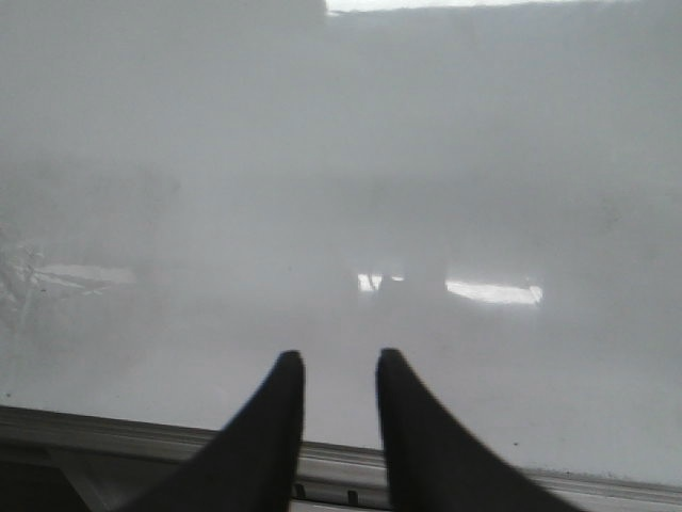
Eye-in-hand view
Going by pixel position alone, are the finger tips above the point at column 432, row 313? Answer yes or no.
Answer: no
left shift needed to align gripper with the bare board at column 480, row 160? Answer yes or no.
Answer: no
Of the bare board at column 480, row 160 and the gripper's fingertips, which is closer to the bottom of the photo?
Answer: the gripper's fingertips
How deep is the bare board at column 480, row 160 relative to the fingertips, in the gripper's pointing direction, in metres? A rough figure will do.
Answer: 0.17 m
